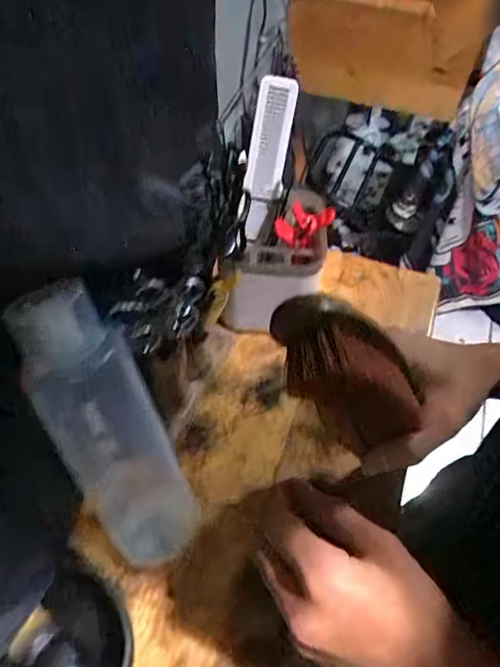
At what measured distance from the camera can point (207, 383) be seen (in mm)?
450

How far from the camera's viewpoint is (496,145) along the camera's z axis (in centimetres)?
118.0

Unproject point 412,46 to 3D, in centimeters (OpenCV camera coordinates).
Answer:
(32.7, -57.8, 104.0)

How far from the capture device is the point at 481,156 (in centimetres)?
120.4

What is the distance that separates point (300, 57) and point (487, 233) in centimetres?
70.2

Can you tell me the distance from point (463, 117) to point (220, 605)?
47.32 inches

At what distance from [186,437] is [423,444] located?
20.6cm

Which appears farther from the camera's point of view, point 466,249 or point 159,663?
point 466,249

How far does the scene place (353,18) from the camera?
91.4 centimetres

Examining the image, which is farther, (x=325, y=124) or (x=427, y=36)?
(x=325, y=124)

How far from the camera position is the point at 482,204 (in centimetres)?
126.5

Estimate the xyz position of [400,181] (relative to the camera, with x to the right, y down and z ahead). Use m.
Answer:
(0.562, -0.565, 1.923)

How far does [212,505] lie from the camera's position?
0.40 meters

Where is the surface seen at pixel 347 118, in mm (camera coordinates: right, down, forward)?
(373, -823, 1976)

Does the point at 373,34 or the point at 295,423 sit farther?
the point at 373,34

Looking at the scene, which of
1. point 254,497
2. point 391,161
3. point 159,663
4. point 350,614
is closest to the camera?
point 350,614

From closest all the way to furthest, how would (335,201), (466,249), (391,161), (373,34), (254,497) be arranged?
1. (254,497)
2. (373,34)
3. (466,249)
4. (335,201)
5. (391,161)

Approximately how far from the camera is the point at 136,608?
0.36 m

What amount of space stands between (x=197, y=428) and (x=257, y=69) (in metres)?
0.67

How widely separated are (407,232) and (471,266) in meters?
0.21

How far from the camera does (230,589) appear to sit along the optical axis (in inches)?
14.57

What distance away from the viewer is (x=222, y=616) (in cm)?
36.0

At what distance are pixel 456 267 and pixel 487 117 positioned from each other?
1.390ft
